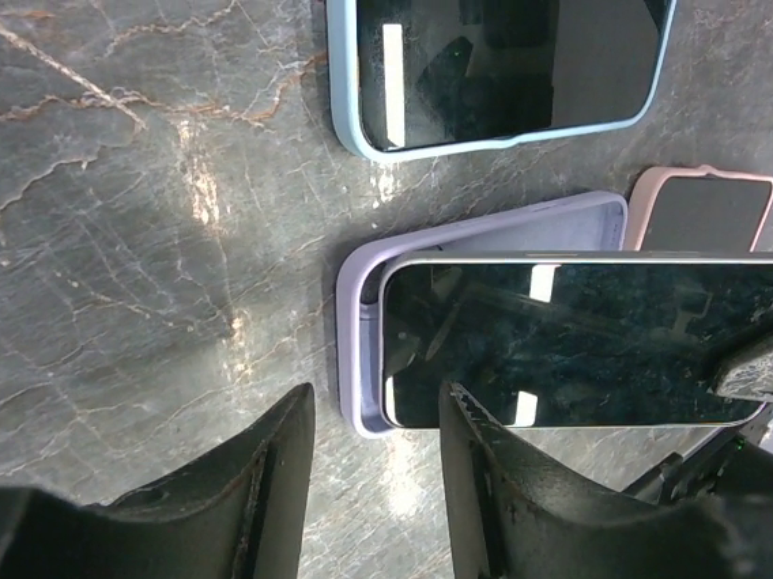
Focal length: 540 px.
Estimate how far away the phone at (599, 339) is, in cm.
18.7
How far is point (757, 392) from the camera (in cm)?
18.8
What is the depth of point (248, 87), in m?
0.14
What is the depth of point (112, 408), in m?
0.15
